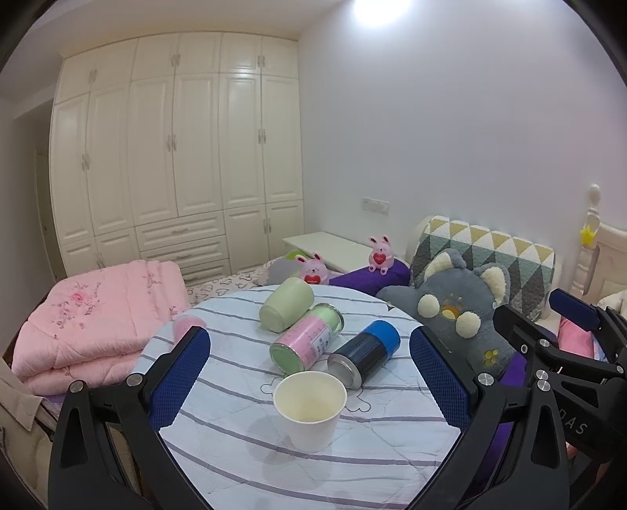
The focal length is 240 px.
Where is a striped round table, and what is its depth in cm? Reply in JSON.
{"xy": [243, 451], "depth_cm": 21.2}
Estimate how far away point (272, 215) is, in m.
2.221
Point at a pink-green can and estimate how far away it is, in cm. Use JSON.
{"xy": [310, 341], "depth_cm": 34.6}
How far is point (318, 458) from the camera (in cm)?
20.6
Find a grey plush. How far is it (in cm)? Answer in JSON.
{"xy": [459, 310], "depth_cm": 72.8}
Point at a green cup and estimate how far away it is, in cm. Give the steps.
Location: (286, 310)
Endpoints: (263, 328), (307, 284)
Apparent size = √((307 - 263)² + (328 - 284)²) = 62 px
True size ≈ 12.6 cm
Distance = focal length × true size / apparent size = 240 × 12.6 / 62 = 48.8 cm
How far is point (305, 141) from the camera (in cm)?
208.4
